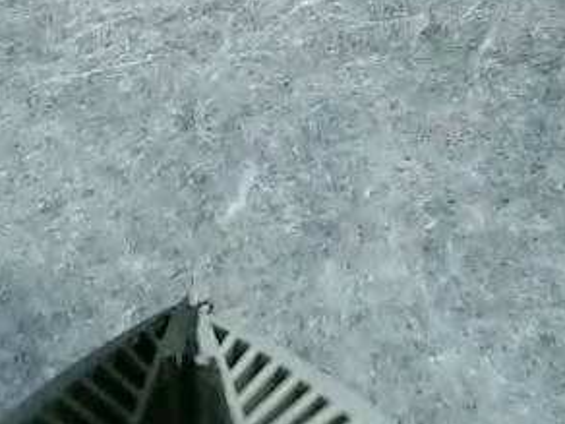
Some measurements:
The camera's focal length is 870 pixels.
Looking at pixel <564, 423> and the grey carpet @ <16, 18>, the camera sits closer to pixel <564, 423>.
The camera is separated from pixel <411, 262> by 18 cm.
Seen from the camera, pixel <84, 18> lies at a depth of 20 cm.
